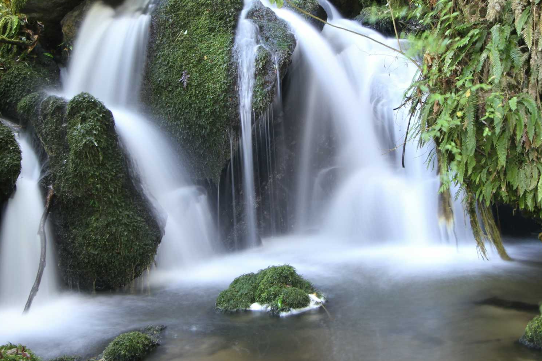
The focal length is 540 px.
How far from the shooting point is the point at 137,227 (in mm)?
6212

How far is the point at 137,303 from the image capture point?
5868mm

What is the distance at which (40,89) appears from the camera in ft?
25.9

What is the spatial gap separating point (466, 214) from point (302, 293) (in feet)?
9.96

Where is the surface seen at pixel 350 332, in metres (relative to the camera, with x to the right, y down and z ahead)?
(0.71, 1.35, 4.80)

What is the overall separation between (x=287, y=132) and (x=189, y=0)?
2.63 metres

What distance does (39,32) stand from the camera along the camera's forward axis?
879cm

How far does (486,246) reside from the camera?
22.5 ft

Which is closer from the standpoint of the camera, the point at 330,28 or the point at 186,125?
the point at 186,125

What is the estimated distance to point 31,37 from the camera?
336 inches

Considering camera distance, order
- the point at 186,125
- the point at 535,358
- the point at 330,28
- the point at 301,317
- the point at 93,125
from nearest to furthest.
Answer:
the point at 535,358, the point at 301,317, the point at 93,125, the point at 186,125, the point at 330,28

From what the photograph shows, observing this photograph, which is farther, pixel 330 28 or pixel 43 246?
pixel 330 28

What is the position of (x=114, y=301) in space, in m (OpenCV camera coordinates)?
(-1.71, 1.32, 5.95)

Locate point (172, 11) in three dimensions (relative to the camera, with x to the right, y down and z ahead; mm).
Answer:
(-1581, -2709, 8483)

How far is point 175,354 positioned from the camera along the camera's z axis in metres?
4.49

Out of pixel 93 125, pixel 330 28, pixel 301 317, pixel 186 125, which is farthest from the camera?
pixel 330 28

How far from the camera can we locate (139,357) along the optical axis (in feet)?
14.4

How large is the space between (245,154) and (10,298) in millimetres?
3494

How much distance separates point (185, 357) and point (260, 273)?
5.21 feet

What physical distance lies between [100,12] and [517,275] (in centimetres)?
750

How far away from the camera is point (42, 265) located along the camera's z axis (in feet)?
18.6

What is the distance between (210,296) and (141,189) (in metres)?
1.69

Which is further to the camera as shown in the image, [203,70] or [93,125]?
[203,70]
